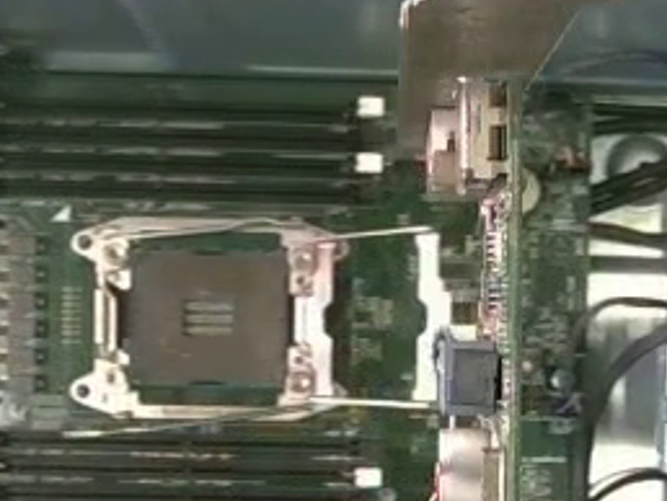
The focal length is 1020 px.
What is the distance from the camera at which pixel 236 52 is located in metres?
0.376

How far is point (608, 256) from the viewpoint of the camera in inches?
15.62

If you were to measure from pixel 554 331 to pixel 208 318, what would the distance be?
0.131 m

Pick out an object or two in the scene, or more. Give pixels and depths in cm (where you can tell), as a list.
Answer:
- gpu (487,275)
- empty processor socket (210,316): 38.7 cm

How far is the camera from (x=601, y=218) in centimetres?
40.3

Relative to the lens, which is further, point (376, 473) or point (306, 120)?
point (306, 120)

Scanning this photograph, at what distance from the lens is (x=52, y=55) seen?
39.0 cm

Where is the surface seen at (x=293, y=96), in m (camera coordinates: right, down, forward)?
(-0.014, -0.056, 0.395)

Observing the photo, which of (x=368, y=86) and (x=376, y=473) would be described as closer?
(x=376, y=473)

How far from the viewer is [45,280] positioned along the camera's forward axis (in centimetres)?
39.3

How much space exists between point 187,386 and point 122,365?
2.5 cm

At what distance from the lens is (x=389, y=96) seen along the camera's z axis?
392mm

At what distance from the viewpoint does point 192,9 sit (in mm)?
332

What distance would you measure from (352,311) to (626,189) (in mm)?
119

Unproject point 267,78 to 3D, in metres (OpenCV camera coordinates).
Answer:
(-0.024, -0.063, 0.396)

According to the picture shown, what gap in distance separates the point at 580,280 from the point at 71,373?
0.643ft

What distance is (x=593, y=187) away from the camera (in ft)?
1.310
